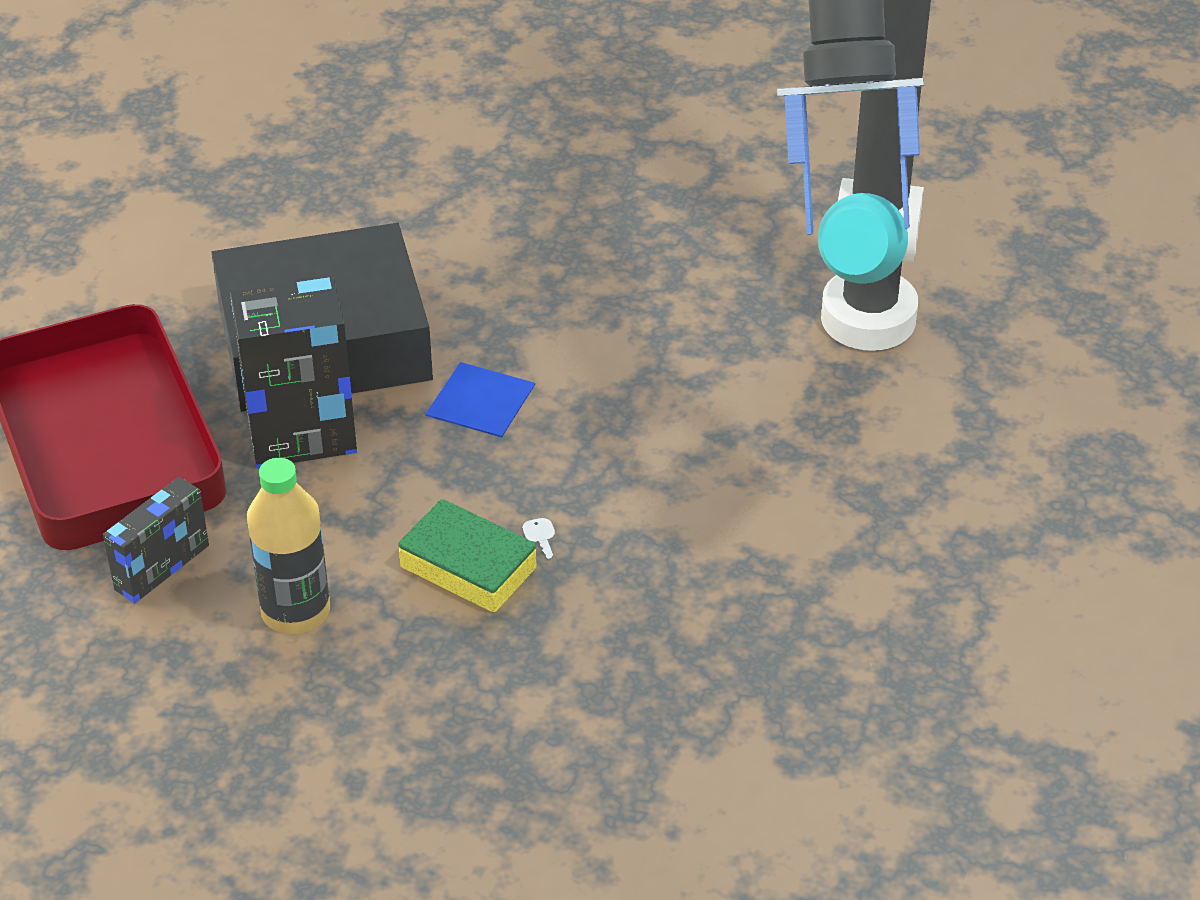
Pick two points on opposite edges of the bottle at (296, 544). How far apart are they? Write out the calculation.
Real size ≈ 6.0 cm
Endpoints: (252, 550), (322, 541)
Size in pixels = √((322 − 252)² + (550 − 541)²) = 71 px
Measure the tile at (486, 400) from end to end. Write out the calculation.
Real size ≈ 7.9 cm
Endpoints: (442, 388), (518, 410)
Size in pixels = √((518 − 442)² + (410 − 388)²) = 79 px
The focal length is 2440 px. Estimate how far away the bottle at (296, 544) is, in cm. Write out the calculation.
Depth = focal length × real size ÷ size in pixels = 2440 × 6.0 ÷ 71 = 206.2 cm
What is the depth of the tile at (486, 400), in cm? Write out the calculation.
Depth = focal length × real size ÷ size in pixels = 2440 × 7.9 ÷ 79 = 244.0 cm
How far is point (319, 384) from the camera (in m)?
2.215
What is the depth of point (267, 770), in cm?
201.6
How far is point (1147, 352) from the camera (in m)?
2.384
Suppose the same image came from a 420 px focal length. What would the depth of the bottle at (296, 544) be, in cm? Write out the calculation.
Depth = focal length × real size ÷ size in pixels = 420 × 6.0 ÷ 71 = 35.5 cm
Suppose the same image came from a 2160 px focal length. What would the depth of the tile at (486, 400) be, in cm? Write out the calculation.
Depth = focal length × real size ÷ size in pixels = 2160 × 7.9 ÷ 79 = 216.0 cm
